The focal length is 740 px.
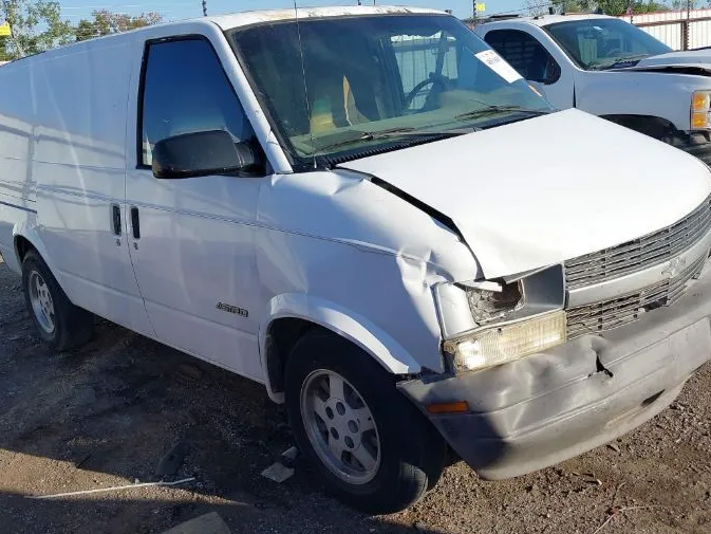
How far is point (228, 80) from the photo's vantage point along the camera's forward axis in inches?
137

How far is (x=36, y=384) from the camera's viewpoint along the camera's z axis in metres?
5.29

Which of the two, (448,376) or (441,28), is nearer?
(448,376)

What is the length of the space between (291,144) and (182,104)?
87cm

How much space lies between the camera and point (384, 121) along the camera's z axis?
3573 mm

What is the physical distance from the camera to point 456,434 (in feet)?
8.69

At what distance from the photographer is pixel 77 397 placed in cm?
497

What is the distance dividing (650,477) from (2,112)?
5213mm

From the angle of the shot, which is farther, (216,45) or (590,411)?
(216,45)

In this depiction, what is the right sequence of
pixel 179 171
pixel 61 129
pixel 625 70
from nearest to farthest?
1. pixel 179 171
2. pixel 61 129
3. pixel 625 70

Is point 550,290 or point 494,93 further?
point 494,93

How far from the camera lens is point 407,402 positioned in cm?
284

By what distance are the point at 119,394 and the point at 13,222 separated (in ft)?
5.97

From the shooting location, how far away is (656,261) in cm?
298

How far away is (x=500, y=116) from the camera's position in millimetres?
3780

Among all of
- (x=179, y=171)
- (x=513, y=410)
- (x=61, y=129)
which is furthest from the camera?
(x=61, y=129)

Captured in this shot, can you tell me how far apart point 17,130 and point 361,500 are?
3948 millimetres

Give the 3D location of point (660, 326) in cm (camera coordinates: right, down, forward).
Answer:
(121, 23, 296)

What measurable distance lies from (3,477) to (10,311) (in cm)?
347

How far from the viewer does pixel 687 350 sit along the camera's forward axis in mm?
3002

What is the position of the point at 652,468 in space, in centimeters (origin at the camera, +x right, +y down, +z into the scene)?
(135, 91, 340)

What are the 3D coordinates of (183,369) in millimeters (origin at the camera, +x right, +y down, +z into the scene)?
(-1208, 717, 5157)

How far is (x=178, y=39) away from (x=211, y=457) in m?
2.22
